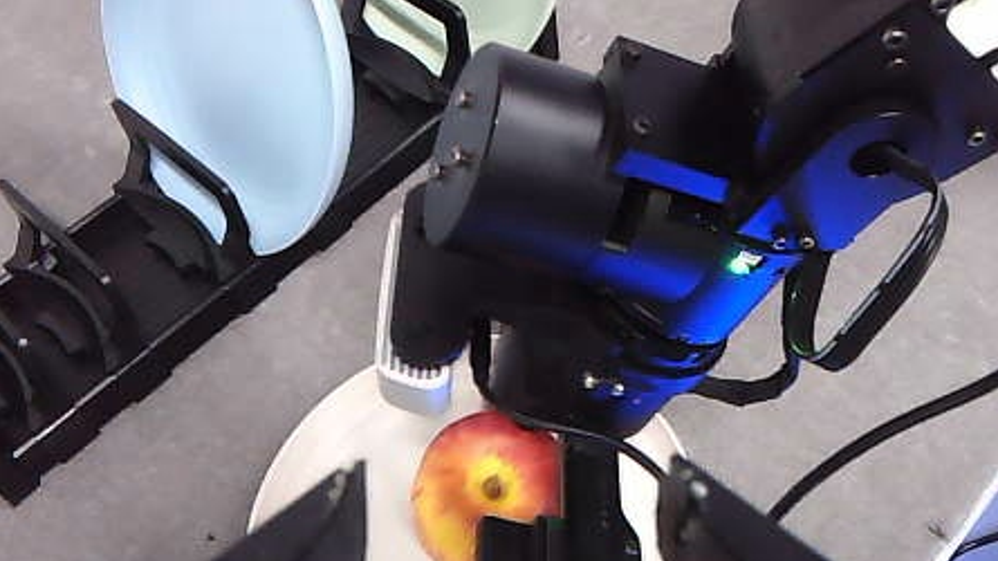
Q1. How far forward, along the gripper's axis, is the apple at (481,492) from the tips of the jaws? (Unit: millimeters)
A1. About 250 millimeters.

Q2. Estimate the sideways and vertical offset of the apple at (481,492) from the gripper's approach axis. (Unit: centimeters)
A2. It's 1.4 centimeters left and 15.6 centimeters down in the gripper's frame.

